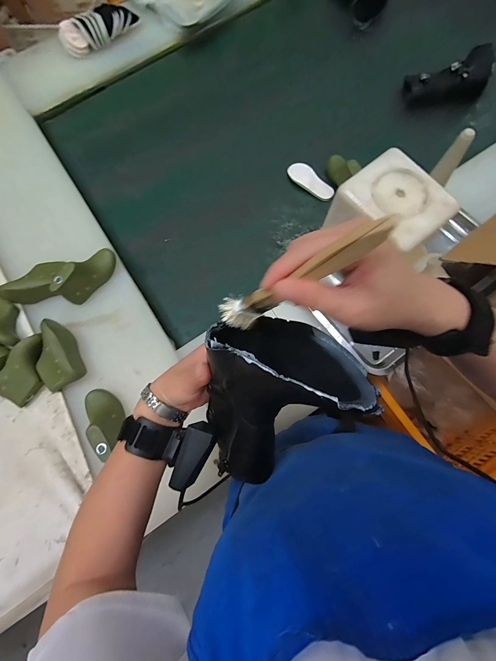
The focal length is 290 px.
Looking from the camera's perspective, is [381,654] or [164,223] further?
[164,223]

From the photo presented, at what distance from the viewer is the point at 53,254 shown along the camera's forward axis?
665 mm

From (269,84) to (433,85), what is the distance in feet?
1.39

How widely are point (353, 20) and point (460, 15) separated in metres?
0.39

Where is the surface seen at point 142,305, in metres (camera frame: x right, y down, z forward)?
(-0.225, -0.053, 0.612)

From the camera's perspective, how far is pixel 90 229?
0.70 m

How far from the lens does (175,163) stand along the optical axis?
0.82 metres

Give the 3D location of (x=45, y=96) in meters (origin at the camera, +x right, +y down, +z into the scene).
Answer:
(-0.584, -0.675, 0.829)

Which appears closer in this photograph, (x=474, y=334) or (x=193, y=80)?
(x=474, y=334)

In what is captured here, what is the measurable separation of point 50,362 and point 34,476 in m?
0.20

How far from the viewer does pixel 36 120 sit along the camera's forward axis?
0.82 m

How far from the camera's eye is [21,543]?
49.1 cm

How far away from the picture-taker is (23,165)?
2.488ft

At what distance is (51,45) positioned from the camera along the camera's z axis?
86.9 cm

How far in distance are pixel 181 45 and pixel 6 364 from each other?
3.268 ft

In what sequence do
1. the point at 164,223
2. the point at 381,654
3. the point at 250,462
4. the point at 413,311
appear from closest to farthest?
the point at 381,654, the point at 413,311, the point at 250,462, the point at 164,223

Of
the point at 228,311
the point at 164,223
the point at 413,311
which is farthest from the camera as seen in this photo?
the point at 164,223

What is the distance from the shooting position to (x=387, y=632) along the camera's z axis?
0.423 ft

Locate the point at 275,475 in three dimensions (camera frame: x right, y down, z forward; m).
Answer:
(0.029, 0.155, 0.307)

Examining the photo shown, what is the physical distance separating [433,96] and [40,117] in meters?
1.08

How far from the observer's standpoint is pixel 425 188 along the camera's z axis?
433 mm

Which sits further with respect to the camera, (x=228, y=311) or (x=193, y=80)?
(x=193, y=80)

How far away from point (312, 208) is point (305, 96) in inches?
13.97
